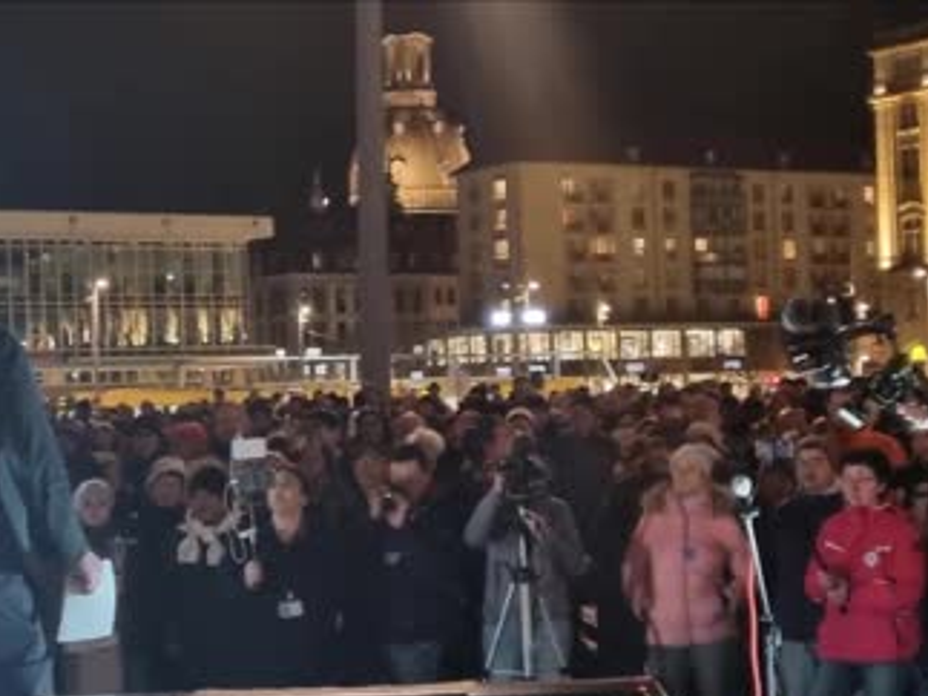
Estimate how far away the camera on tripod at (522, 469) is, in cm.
1136.7
